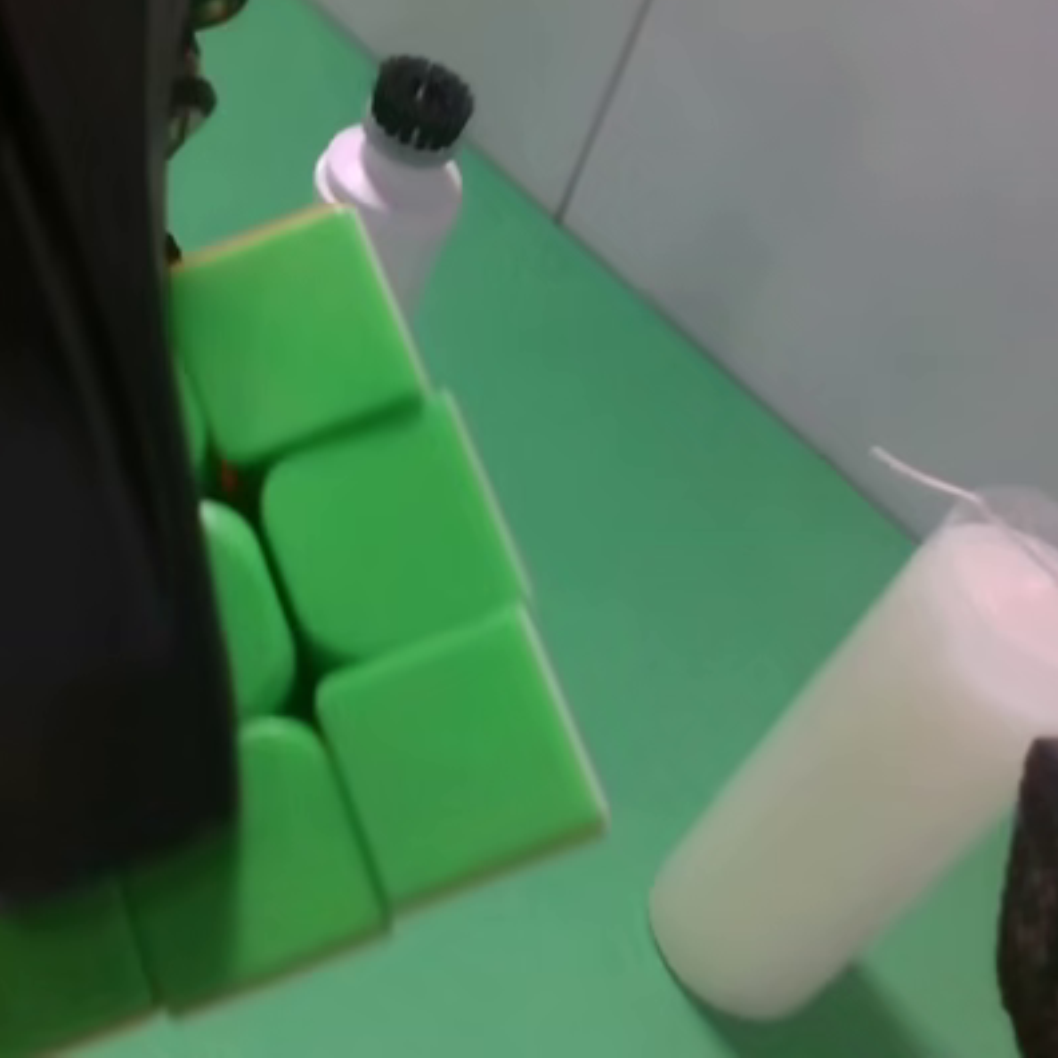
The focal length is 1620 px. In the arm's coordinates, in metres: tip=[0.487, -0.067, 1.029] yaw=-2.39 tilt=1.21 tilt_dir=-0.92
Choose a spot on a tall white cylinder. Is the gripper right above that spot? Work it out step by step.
Tall white cylinder: at (888, 778)
Going straight down, the gripper lands at: (309, 902)
Error right in the image: about 0.165 m
Error up in the image: about 0.122 m
Image right, in the arm's axes = (cos(yaw), sin(yaw)) = (cos(-2.39), sin(-2.39)) = (-0.731, -0.683)
Image up, in the arm's axes = (-sin(yaw), cos(yaw)) = (0.683, -0.731)
Move = error right * image right + error up * image up = 0.165 * (-0.731, -0.683) + 0.122 * (0.683, -0.731) = (-0.037, -0.202) m
Goal = tip + move = (0.487, -0.067) + (-0.037, -0.202) = (0.450, -0.269) m
Length of the move = sqrt((-0.037)^2 + (-0.202)^2) = 0.205 m
Lined up (within 0.02 m)? 0.205 >= 0.02, so no
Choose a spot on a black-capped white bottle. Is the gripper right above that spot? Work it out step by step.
Black-capped white bottle: at (394, 177)
Going straight down, the gripper lands at: (309, 902)
Error right in the image: about 0.065 m
Error up in the image: about 0.283 m
Image right, in the arm's axes = (cos(yaw), sin(yaw)) = (cos(-2.39), sin(-2.39)) = (-0.731, -0.683)
Image up, in the arm's axes = (-sin(yaw), cos(yaw)) = (0.683, -0.731)
Move = error right * image right + error up * image up = 0.065 * (-0.731, -0.683) + 0.283 * (0.683, -0.731) = (0.146, -0.251) m
Goal = tip + move = (0.487, -0.067) + (0.146, -0.251) = (0.633, -0.318) m
Length of the move = sqrt(0.146^2 + (-0.251)^2) = 0.290 m
Lined up (within 0.02 m)? 0.290 >= 0.02, so no
